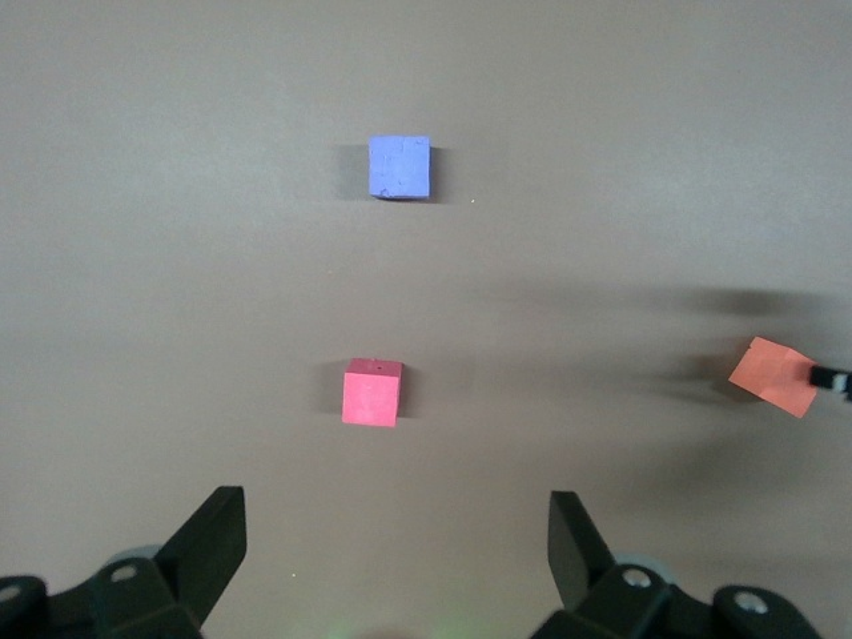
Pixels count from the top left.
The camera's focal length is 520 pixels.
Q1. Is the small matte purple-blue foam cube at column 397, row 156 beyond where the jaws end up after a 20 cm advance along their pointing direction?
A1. yes

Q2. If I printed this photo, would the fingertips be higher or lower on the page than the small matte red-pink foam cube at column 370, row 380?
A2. lower

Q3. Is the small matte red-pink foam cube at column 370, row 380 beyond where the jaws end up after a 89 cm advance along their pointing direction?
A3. no

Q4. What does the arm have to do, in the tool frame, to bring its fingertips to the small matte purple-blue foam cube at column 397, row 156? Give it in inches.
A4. left 0.9 in; up 7.9 in; forward 14.7 in

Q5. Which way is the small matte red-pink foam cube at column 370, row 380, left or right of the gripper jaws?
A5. left

